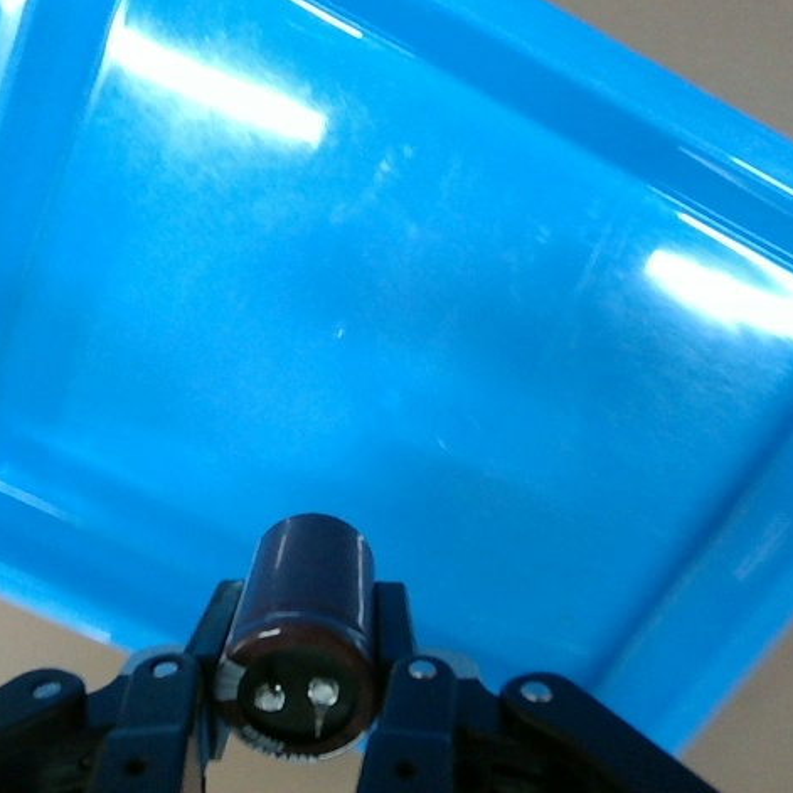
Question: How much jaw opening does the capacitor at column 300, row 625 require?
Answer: approx. 2.8 centimeters

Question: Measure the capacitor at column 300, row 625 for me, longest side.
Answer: approx. 5.2 centimeters

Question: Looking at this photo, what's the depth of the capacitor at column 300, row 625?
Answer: approx. 12.0 centimeters

